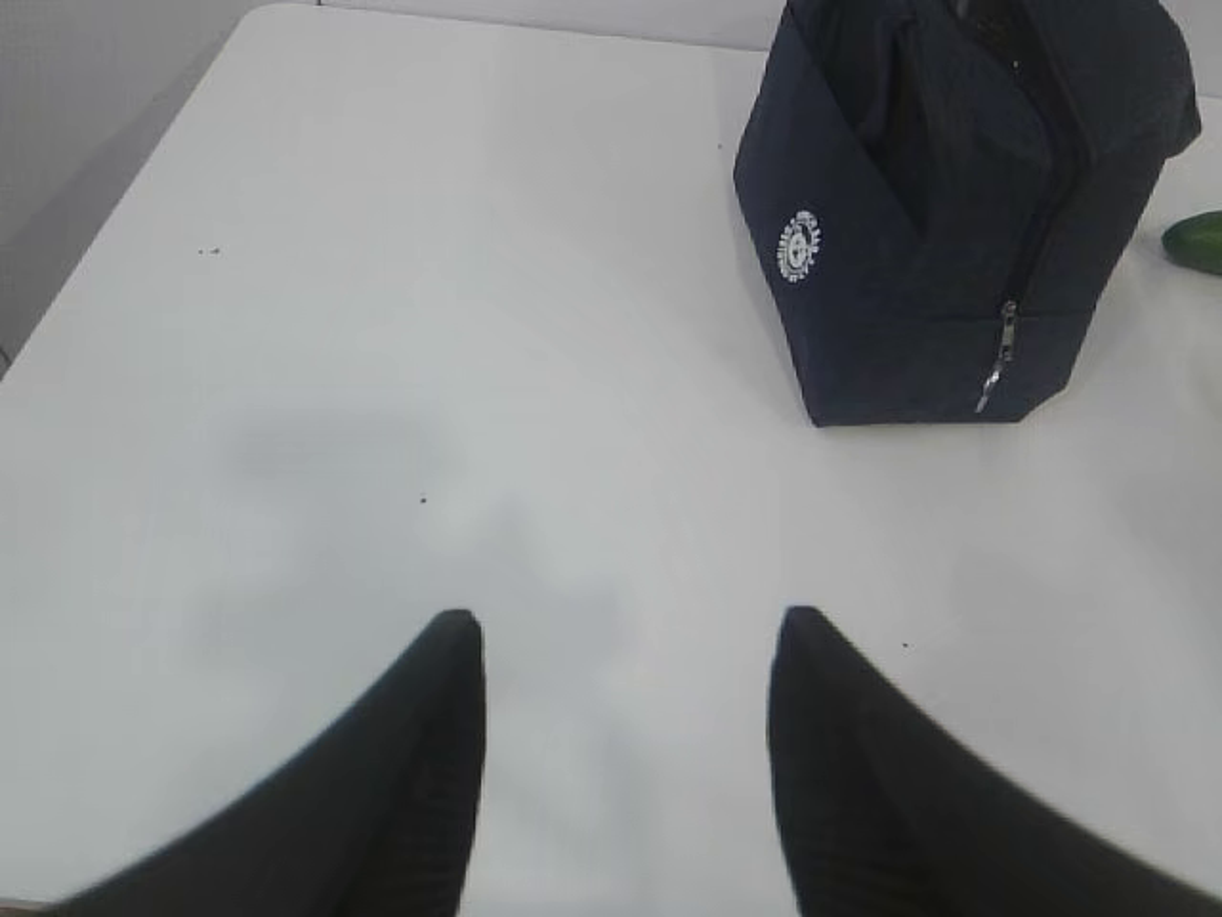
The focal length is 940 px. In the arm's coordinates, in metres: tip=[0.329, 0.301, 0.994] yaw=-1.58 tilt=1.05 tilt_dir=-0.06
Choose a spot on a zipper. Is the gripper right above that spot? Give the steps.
Zipper: at (1020, 42)
Where the gripper would land: below the image
Gap right in the image: about 0.148 m
Gap up in the image: about 0.275 m
Image right, in the arm's axes = (cos(yaw), sin(yaw)) = (cos(-1.58), sin(-1.58)) = (-0.009, -1.000)
Image up, in the arm's axes = (-sin(yaw), cos(yaw)) = (1.000, -0.009)
Move = gap right * image right + gap up * image up = 0.148 * (-0.009, -1.000) + 0.275 * (1.000, -0.009) = (0.274, -0.150) m
Target = tip + move = (0.329, 0.301) + (0.274, -0.150) = (0.603, 0.151) m
Distance to move = sqrt(0.274^2 + (-0.150)^2) = 0.312 m
Lined up (within 0.02 m)? 0.312 >= 0.02, so no
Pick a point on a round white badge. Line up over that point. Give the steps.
Round white badge: at (804, 237)
Where the gripper would land: below the image
Gap right in the image: about 0.096 m
Gap up in the image: about 0.281 m
Image right, in the arm's axes = (cos(yaw), sin(yaw)) = (cos(-1.58), sin(-1.58)) = (-0.009, -1.000)
Image up, in the arm's axes = (-sin(yaw), cos(yaw)) = (1.000, -0.009)
Move = gap right * image right + gap up * image up = 0.096 * (-0.009, -1.000) + 0.281 * (1.000, -0.009) = (0.280, -0.099) m
Target = tip + move = (0.329, 0.301) + (0.280, -0.099) = (0.609, 0.202) m
Distance to move = sqrt(0.280^2 + (-0.099)^2) = 0.297 m
Already lined up (within 0.02 m)? 0.297 >= 0.02, so no
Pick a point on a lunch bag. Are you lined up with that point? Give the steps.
Lunch bag: at (948, 167)
Where the gripper would land: below the image
Gap right in the image: about 0.121 m
Gap up in the image: about 0.228 m
Image right, in the arm's axes = (cos(yaw), sin(yaw)) = (cos(-1.58), sin(-1.58)) = (-0.009, -1.000)
Image up, in the arm's axes = (-sin(yaw), cos(yaw)) = (1.000, -0.009)
Move = gap right * image right + gap up * image up = 0.121 * (-0.009, -1.000) + 0.228 * (1.000, -0.009) = (0.227, -0.123) m
Target = tip + move = (0.329, 0.301) + (0.227, -0.123) = (0.556, 0.178) m
Distance to move = sqrt(0.227^2 + (-0.123)^2) = 0.258 m
Lined up (within 0.02 m)? 0.258 >= 0.02, so no
